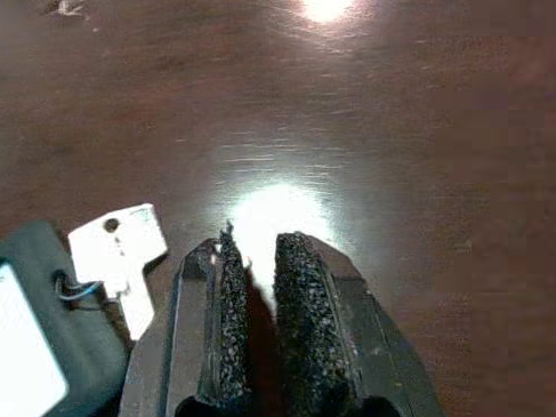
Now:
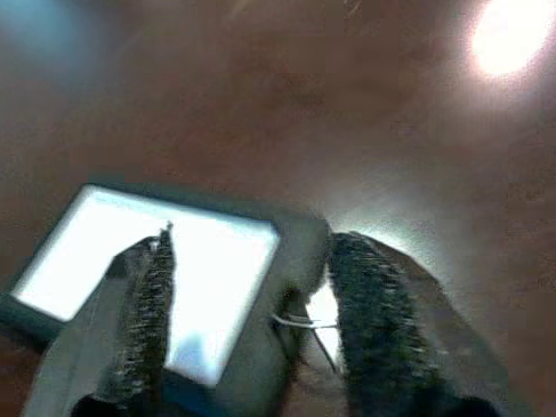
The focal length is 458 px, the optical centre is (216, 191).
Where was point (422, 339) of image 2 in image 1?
on the gripper
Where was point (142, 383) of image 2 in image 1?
on the gripper
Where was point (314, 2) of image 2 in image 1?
[56, 32]
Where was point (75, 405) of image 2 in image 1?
on the gripper
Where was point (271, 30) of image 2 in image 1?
[17, 74]
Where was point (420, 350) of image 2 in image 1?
on the gripper
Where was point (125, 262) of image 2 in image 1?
on the gripper
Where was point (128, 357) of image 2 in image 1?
on the gripper
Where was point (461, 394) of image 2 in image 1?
on the gripper
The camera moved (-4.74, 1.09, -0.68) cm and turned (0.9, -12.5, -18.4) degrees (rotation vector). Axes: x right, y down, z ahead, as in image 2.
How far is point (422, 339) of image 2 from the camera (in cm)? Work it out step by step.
Match in image 1: it moves with the camera, so can't triangulate
Estimated depth ~ 7.1 cm
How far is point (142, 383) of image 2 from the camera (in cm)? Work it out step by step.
Match in image 1: it moves with the camera, so can't triangulate
Estimated depth ~ 7.0 cm
